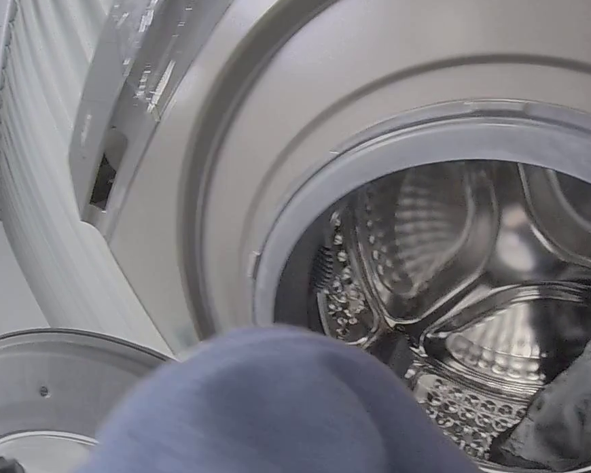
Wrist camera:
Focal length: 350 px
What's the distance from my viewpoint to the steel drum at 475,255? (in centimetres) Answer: 40.8
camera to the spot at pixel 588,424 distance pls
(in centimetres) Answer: 19.2
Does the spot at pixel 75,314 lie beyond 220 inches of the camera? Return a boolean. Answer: False
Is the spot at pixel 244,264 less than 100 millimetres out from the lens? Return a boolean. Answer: False
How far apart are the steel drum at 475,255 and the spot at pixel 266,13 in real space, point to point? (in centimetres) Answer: 36.9
